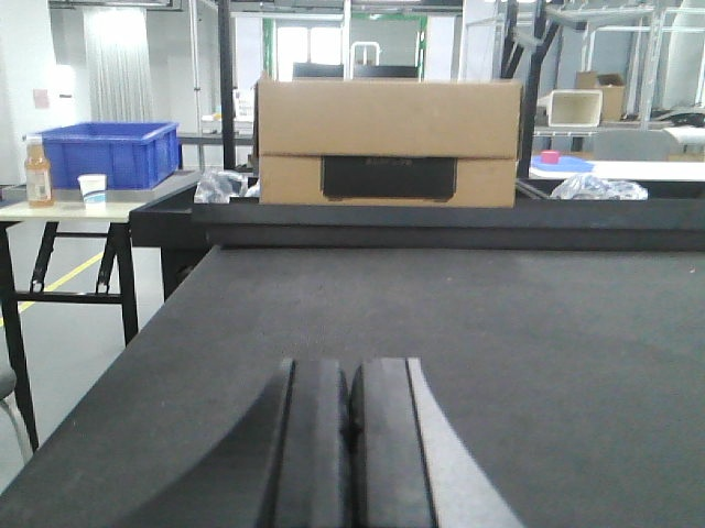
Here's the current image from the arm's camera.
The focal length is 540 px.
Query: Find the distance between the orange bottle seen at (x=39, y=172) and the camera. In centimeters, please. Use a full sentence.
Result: The depth of the orange bottle seen at (x=39, y=172) is 135.5 cm.
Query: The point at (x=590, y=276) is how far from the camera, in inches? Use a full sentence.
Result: Seen from the camera, the point at (x=590, y=276) lies at a depth of 32.3 in.
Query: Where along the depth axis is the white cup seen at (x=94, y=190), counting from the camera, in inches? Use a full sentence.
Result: Along the camera's viewing axis, the white cup seen at (x=94, y=190) is 52.6 in out.
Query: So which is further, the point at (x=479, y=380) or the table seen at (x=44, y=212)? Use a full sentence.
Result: Given the point at (x=479, y=380) and the table seen at (x=44, y=212), the farther one from the lens is the table seen at (x=44, y=212).
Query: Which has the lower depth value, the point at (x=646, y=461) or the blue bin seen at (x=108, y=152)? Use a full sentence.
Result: Of the blue bin seen at (x=108, y=152) and the point at (x=646, y=461), the one nearer the lens is the point at (x=646, y=461).
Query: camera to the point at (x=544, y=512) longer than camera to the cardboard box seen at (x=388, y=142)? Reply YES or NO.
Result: NO
